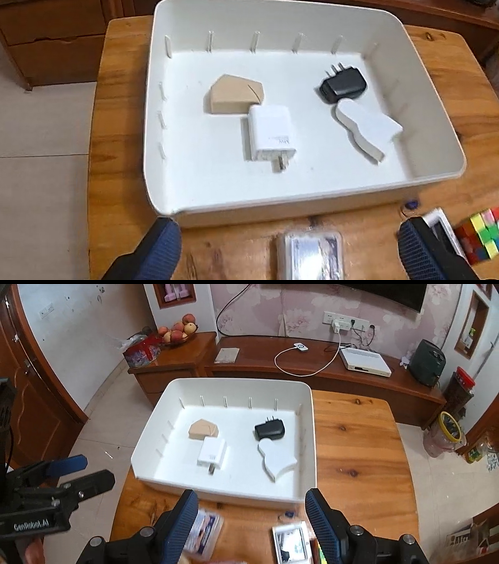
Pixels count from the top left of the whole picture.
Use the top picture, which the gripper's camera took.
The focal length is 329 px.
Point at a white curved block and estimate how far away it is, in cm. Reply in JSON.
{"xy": [366, 128], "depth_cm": 38.0}
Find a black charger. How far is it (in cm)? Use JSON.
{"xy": [343, 85], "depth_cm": 40.2}
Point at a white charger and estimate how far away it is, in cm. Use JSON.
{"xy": [271, 136], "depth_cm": 33.7}
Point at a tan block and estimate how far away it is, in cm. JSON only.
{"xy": [230, 95], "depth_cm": 35.4}
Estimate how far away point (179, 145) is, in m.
0.34
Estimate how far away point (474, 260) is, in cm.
31.2
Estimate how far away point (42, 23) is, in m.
0.75
